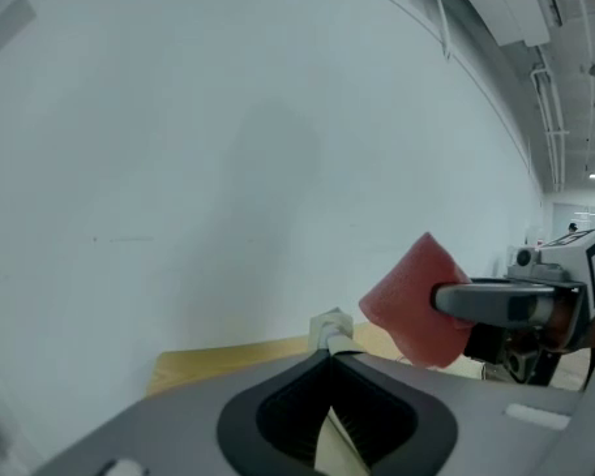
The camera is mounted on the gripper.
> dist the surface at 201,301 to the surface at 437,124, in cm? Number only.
104.7
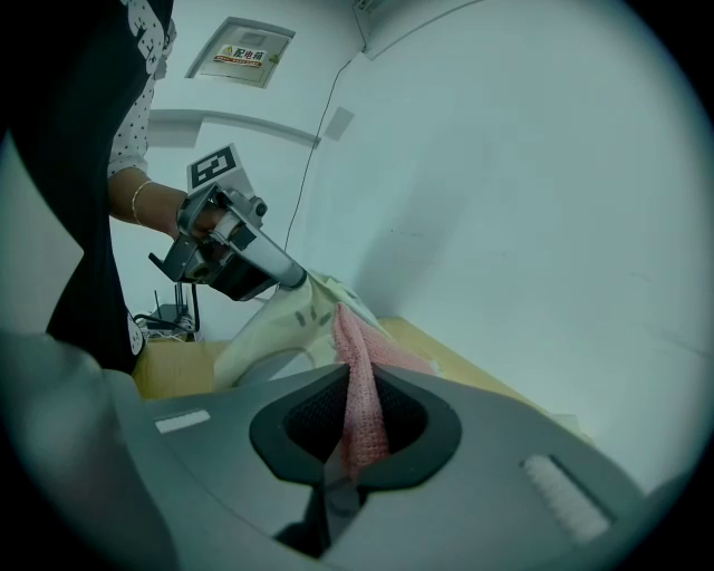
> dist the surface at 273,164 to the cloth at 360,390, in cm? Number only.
109.1
